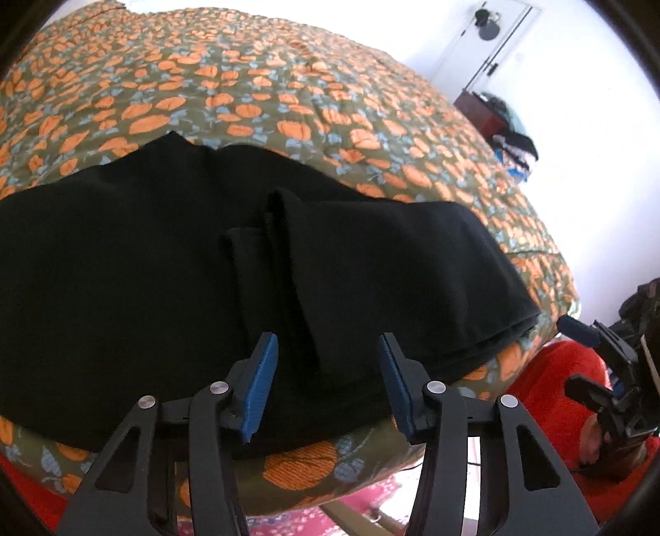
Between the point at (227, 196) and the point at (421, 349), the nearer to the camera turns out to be the point at (421, 349).
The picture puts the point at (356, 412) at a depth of 14.2 centimeters.
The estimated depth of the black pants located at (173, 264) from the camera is 14.9 centimeters.
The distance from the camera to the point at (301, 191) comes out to 21.3 centimeters.
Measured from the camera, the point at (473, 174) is 48.3 centimeters away.
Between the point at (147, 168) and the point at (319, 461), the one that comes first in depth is the point at (319, 461).
